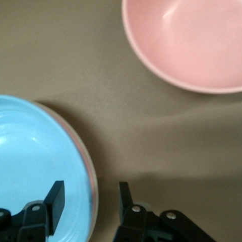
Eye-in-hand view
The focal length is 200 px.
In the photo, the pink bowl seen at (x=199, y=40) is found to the right of the gripper.
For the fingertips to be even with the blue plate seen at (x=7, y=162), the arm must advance 6.2 cm.
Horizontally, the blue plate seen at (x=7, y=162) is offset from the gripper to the left.
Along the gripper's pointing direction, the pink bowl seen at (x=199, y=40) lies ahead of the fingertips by 2.4 cm.
